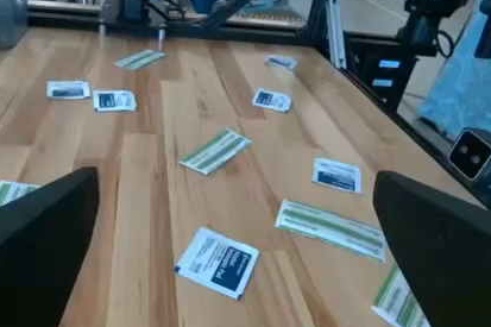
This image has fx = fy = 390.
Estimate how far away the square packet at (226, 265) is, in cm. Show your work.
Real size ≈ 5.2 cm
Edge pixels: (185, 248), (250, 275)
Size in pixels = sqrt((250 - 185)^2 + (275 - 248)^2) = 70 px
Distance from the camera = focal length * real size / size in pixels = 390 * 5.2 / 70 = 29.0 cm
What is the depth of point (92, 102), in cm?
46.8
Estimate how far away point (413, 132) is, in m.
0.504
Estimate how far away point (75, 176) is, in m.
0.097
